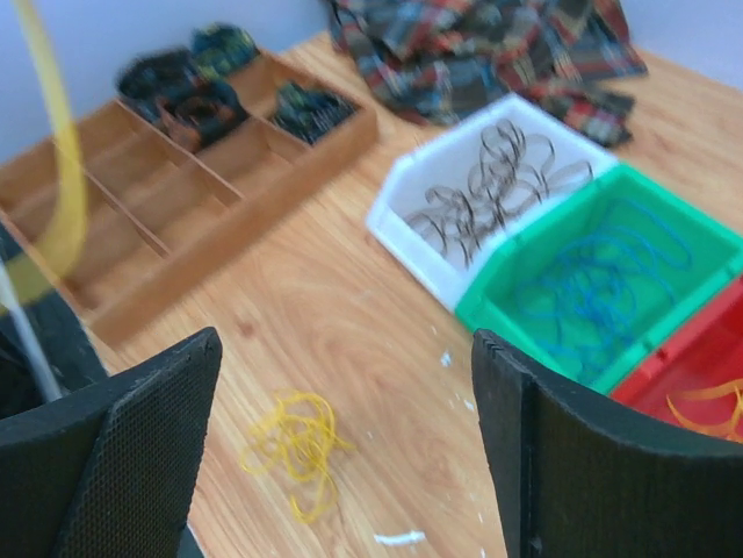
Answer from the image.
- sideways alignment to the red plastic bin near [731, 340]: 29.2 centimetres right
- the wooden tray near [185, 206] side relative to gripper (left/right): left
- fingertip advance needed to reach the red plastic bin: 13.3 centimetres
